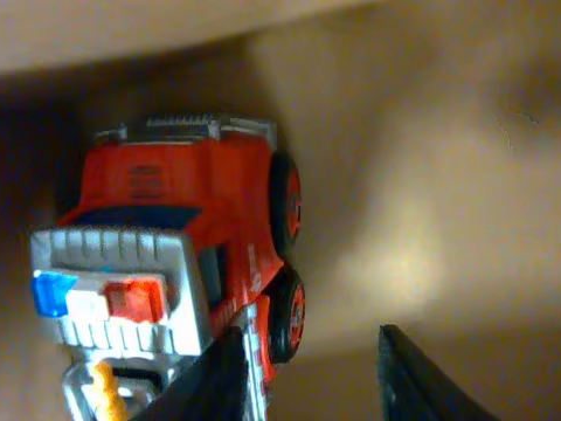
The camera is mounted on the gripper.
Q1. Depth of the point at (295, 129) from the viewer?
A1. About 14 centimeters.

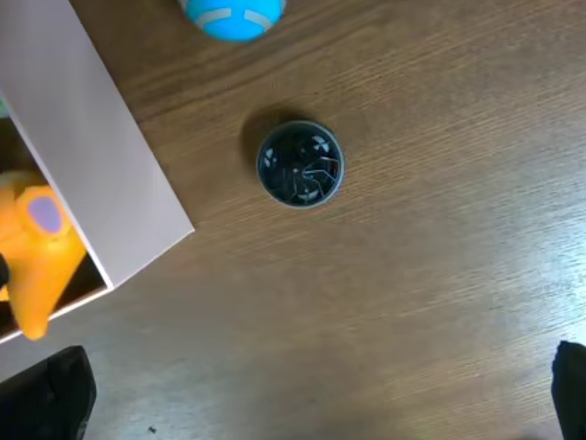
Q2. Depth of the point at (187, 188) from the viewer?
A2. About 31 centimeters.

